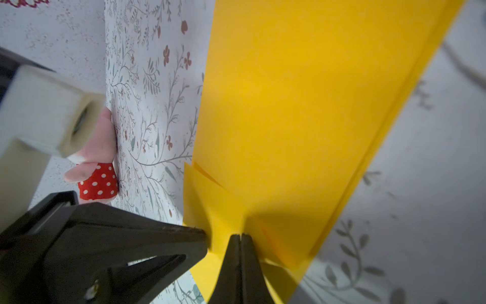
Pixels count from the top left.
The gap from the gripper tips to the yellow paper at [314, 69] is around 89 millimetres.
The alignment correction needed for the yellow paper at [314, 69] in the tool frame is 29 millimetres right and 83 millimetres up.
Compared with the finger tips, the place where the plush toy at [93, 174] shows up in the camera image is higher.
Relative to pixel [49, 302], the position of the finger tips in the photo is higher.
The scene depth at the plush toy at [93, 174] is 334 millimetres.
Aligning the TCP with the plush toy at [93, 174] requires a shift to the left.
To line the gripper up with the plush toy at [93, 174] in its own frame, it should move 289 millimetres left and 107 millimetres down.
